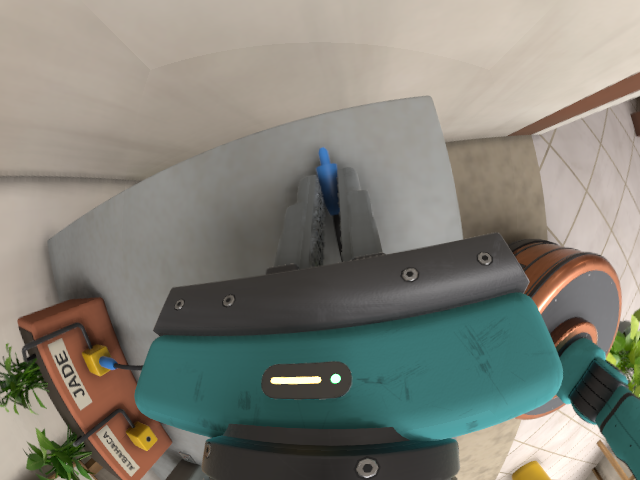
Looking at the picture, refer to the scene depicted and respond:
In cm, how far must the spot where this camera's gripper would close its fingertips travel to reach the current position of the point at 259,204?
5.9

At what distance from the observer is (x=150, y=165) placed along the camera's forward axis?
1.519 feet

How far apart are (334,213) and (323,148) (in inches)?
1.59

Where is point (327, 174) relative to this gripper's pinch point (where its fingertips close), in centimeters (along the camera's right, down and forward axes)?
(-0.2, -0.5, -0.6)

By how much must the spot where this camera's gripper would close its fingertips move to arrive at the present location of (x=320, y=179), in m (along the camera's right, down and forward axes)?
(-0.006, -0.003, -0.003)

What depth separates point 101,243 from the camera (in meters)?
0.22

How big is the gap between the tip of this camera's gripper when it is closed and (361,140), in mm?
43

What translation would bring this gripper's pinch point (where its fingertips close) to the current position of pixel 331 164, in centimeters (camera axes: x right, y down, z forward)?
(0.0, -1.2, -0.6)

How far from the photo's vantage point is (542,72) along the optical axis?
0.26 m

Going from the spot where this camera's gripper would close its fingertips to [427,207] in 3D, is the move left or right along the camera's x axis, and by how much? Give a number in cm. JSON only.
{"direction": "right", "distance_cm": 6.6}

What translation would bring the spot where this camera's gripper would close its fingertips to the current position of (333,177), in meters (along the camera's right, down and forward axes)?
(0.001, -0.004, -0.006)

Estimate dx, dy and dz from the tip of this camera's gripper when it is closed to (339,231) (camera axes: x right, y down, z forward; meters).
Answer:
(0.005, 0.027, 0.002)

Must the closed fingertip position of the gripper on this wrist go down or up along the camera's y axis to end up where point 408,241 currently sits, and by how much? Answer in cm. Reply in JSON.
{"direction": "down", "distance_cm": 3.4}

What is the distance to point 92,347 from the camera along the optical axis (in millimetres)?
187

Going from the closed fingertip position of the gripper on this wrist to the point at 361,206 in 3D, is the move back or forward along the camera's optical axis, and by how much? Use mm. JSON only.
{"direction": "back", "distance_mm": 42}

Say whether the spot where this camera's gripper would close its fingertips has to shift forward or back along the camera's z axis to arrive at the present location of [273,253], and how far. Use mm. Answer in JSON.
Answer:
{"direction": "forward", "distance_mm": 33}

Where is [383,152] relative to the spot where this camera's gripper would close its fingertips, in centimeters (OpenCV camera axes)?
(3.6, -2.7, 1.0)

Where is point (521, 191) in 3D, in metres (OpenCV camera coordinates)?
(0.839, -0.202, 0.799)
